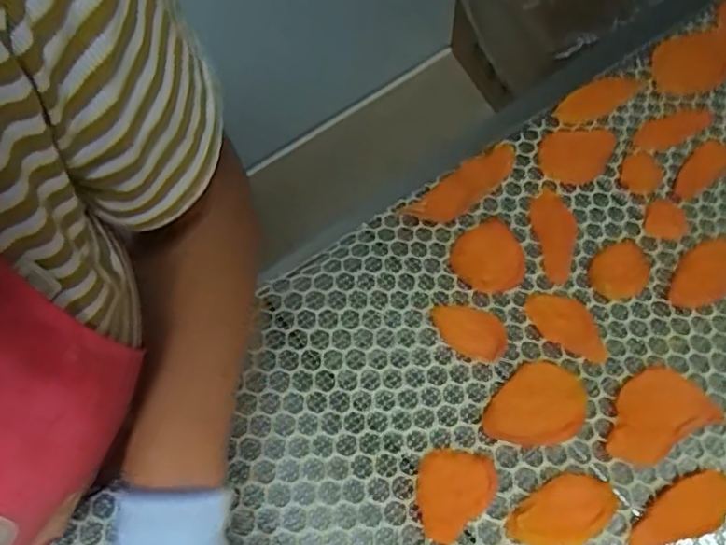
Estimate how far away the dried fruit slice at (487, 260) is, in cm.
59.2
